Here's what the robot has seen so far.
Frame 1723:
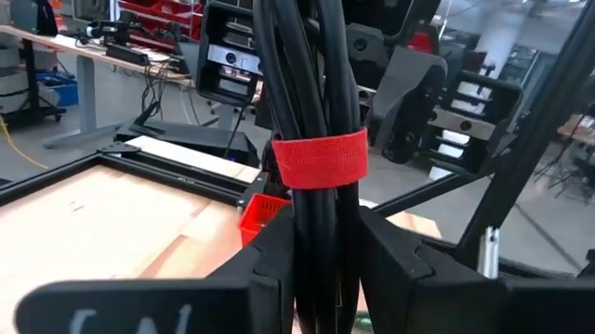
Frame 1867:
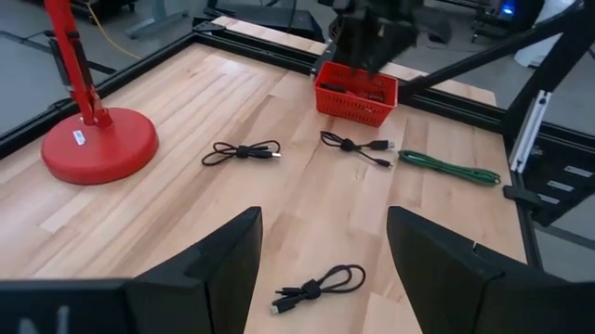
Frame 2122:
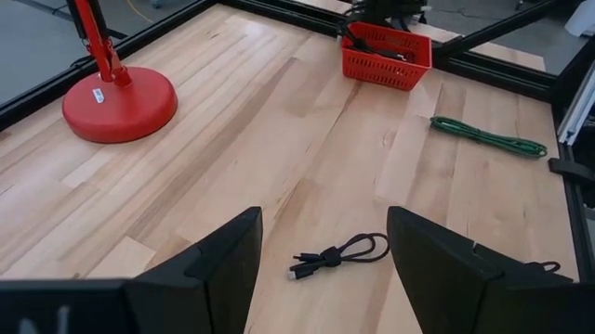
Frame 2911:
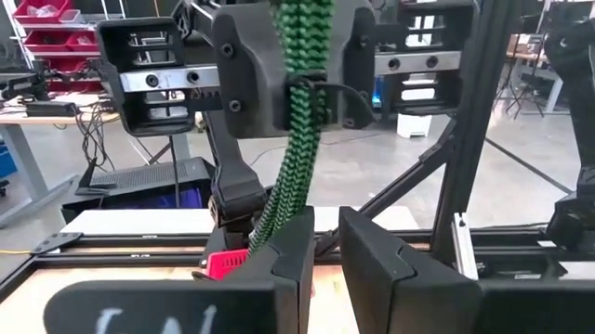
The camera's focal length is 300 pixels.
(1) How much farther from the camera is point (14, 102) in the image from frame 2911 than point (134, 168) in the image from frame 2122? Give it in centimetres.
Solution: 152.1 centimeters
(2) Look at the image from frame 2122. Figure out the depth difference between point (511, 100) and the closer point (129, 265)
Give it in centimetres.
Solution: 24.3 centimeters
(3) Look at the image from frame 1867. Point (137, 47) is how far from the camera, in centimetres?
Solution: 244.4 centimeters
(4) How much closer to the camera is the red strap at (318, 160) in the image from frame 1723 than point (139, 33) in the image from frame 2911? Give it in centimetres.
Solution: 7.0 centimeters
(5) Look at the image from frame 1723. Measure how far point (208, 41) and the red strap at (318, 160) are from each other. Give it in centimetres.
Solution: 14.3 centimeters
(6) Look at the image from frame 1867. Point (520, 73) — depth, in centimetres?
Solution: 288.6 centimeters
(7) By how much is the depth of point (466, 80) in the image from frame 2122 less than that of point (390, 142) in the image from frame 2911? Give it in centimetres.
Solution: 276.8 centimeters
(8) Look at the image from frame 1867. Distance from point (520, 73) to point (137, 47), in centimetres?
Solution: 348.5 centimeters
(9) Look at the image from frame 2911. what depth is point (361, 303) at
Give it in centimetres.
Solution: 8.1 centimeters
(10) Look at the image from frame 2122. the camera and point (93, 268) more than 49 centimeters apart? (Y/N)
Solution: N
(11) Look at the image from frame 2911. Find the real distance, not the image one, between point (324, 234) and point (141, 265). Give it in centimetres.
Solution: 33.2 centimeters
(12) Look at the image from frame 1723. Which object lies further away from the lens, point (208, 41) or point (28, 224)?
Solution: point (28, 224)
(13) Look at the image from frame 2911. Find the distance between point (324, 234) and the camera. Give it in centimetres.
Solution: 54.5 centimeters
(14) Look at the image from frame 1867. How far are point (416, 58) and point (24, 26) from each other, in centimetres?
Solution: 338.9 centimeters
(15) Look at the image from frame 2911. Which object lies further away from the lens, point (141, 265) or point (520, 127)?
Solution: point (520, 127)
